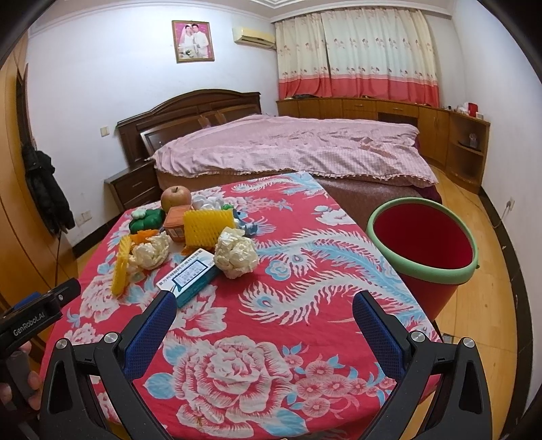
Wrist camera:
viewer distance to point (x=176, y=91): 178 centimeters.
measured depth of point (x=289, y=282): 25 centimeters.
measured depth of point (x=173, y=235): 34 centimeters.
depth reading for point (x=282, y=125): 190 centimeters.
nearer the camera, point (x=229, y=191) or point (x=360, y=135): Point (x=229, y=191).
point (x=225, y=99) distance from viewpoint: 227 centimeters.
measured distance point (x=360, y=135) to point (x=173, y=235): 127 centimeters.
